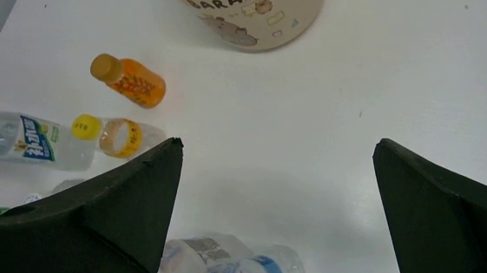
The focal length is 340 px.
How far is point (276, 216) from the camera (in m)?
0.47
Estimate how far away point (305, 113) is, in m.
0.51
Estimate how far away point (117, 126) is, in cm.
46.9
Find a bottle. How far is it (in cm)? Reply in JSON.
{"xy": [124, 74], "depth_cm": 50.6}
